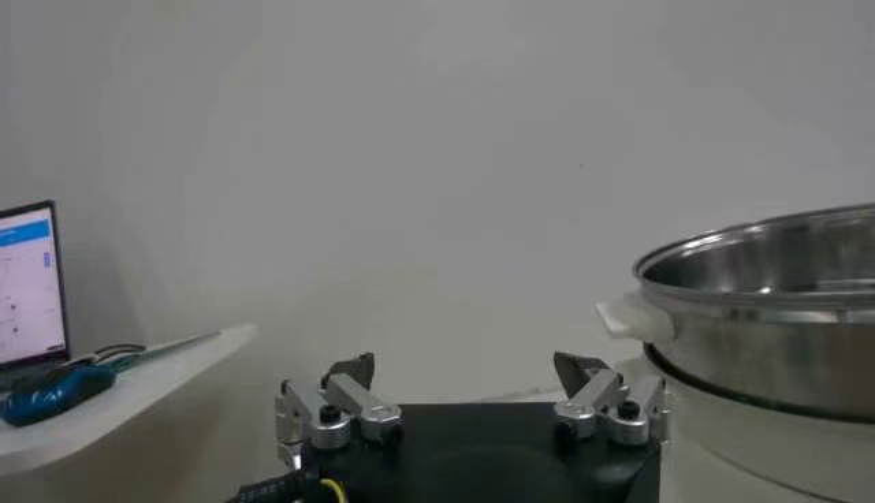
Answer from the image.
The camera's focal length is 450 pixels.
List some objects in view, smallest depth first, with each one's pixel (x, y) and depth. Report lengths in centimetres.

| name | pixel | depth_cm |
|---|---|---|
| stainless steel pot | [778, 312] | 25.3 |
| laptop | [33, 323] | 66.9 |

